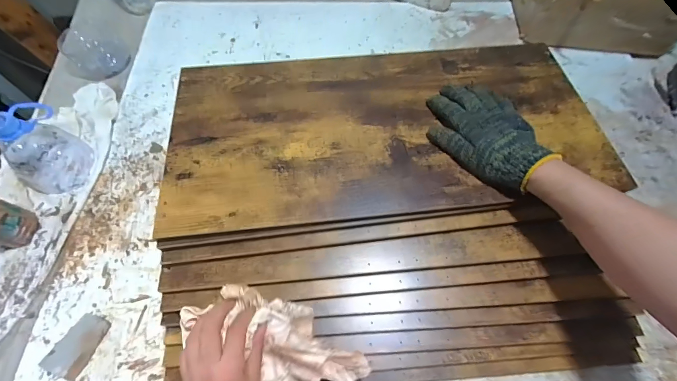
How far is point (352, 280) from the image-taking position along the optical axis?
0.372m

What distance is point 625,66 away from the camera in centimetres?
66.2

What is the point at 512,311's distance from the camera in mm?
386

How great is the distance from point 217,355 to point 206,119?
29.5 cm

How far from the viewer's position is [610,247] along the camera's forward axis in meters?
0.290

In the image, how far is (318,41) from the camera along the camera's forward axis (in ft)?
2.233

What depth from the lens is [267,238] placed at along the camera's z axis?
363 mm

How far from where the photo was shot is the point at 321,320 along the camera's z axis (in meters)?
0.375

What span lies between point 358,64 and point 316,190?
0.771ft

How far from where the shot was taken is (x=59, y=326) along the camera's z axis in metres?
0.412

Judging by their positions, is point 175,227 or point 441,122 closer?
point 175,227

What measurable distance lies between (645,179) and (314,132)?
0.574m

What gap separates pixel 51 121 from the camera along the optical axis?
1.746 feet

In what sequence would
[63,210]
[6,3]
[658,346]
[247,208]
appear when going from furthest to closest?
1. [6,3]
2. [63,210]
3. [658,346]
4. [247,208]

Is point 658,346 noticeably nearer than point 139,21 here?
Yes

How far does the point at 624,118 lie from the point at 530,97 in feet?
1.003

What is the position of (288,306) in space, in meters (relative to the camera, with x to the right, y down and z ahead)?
(-0.058, 0.135, 0.357)

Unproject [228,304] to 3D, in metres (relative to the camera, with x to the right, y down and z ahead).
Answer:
(-0.123, 0.127, 0.344)

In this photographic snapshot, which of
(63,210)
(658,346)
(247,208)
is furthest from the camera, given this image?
(63,210)

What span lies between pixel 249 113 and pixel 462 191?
0.304m

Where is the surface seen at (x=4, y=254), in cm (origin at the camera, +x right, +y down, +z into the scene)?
(-49.2, 9.5, 45.3)

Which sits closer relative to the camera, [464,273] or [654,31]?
[464,273]

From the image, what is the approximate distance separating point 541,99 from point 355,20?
460 millimetres
